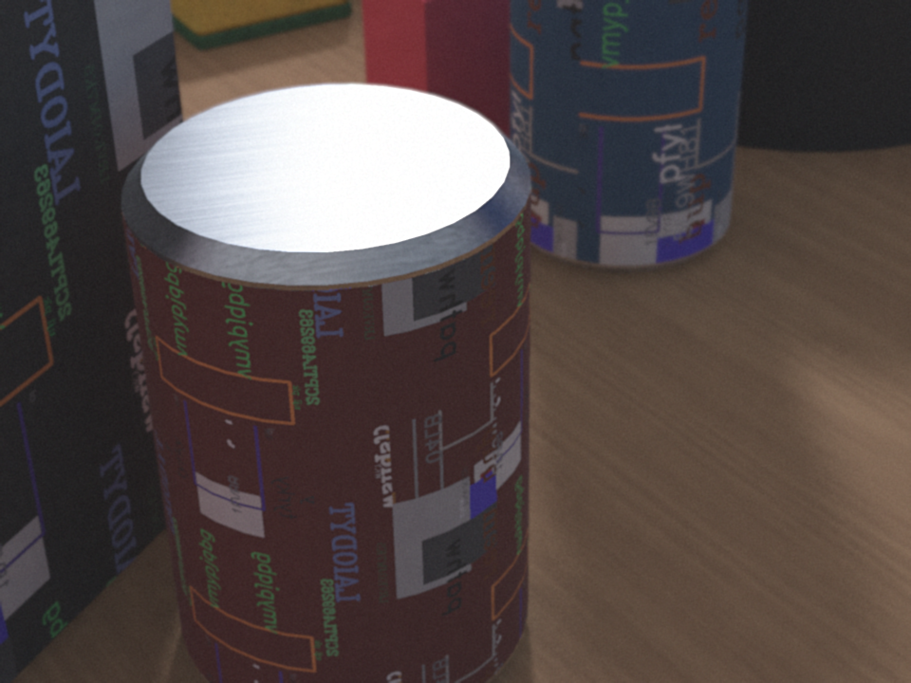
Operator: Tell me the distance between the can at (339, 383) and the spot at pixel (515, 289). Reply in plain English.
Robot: A straight line from the can at (339, 383) to the spot at pixel (515, 289) would be 3.8 centimeters long.
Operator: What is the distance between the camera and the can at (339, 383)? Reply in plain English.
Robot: Measured from the camera, the can at (339, 383) is 28.2 centimeters away.
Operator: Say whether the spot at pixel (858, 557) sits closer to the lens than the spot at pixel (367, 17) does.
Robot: yep
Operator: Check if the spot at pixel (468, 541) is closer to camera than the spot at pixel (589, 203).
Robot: yep
